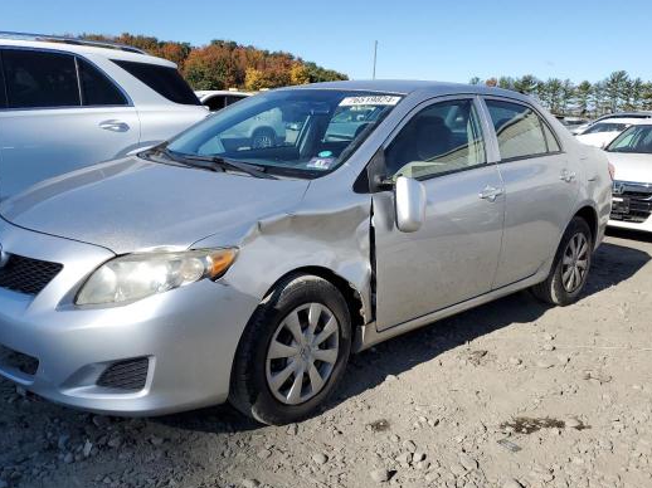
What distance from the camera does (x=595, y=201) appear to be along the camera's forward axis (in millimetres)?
4991

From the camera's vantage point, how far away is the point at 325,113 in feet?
12.3

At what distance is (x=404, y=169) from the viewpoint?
3491mm

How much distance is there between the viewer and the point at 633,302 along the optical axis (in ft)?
17.0

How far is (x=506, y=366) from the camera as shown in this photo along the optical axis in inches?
152

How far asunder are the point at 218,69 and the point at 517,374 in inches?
3024

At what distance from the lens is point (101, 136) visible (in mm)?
5619

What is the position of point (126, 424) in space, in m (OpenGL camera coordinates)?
(-0.91, -0.82, -2.96)

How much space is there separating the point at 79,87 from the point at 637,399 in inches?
190

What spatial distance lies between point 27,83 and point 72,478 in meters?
3.81

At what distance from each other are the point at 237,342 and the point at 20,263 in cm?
97

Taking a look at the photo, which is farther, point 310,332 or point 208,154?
point 208,154

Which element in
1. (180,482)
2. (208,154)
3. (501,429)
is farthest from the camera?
(208,154)

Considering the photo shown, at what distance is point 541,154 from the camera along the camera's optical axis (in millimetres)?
4525

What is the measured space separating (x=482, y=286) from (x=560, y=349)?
67cm

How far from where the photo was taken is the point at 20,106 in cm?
524

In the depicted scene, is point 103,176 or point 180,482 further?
point 103,176

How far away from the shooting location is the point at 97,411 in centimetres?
256

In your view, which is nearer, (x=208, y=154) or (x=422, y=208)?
(x=422, y=208)

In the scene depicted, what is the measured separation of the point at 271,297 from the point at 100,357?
28.6 inches

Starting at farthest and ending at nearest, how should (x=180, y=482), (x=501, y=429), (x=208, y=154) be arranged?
(x=208, y=154)
(x=501, y=429)
(x=180, y=482)

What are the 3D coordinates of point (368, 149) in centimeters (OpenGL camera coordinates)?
(21, 48, -335)

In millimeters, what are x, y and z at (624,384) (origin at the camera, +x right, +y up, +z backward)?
(1667, -783, -3688)
